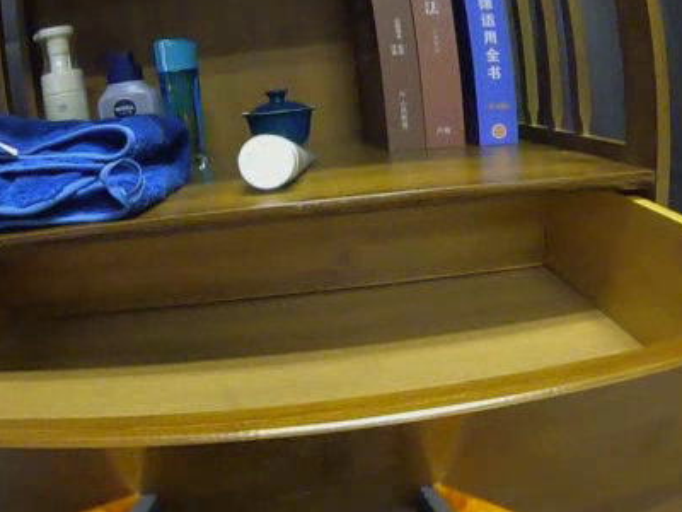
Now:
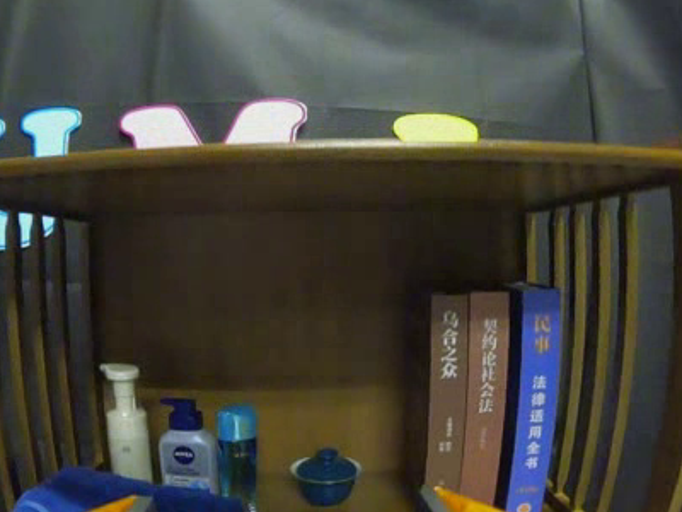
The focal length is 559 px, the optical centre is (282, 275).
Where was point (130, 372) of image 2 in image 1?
[63, 30]
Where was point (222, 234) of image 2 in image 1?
out of view
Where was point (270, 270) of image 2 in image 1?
out of view
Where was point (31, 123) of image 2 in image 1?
out of view
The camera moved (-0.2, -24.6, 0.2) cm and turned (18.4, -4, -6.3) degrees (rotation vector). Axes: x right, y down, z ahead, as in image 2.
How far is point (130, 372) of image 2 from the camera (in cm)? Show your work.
Match in image 1: (63, 30)
Lens distortion: too large to triangulate
Estimated depth ~ 54.9 cm
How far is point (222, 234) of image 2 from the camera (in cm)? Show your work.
Match in image 1: out of view, so can't triangulate
Estimated depth ~ 67.6 cm
